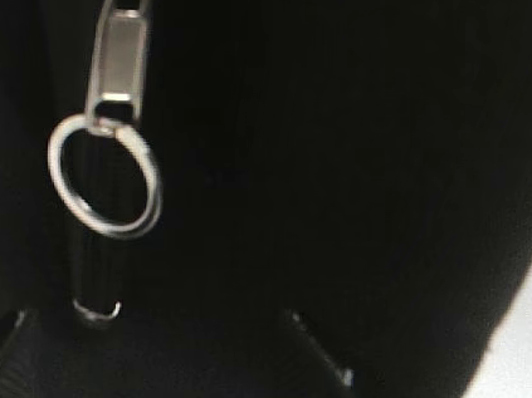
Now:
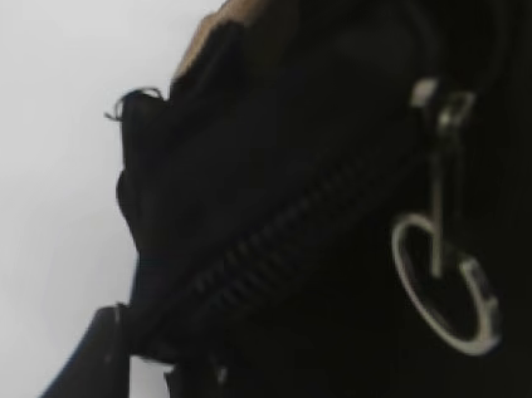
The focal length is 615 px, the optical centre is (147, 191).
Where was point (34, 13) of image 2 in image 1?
out of view
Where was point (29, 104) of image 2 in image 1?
out of view
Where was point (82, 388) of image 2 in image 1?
on the gripper
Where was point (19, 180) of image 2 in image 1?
out of view
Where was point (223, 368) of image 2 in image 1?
on the gripper
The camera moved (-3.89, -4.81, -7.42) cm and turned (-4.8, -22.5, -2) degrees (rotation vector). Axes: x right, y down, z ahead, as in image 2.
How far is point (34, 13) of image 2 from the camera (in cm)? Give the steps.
Same point in image 1: out of view, so can't triangulate
Depth by eye ≈ 43.9 cm
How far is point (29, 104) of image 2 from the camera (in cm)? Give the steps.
Same point in image 1: out of view, so can't triangulate
Depth by eye ≈ 39.2 cm
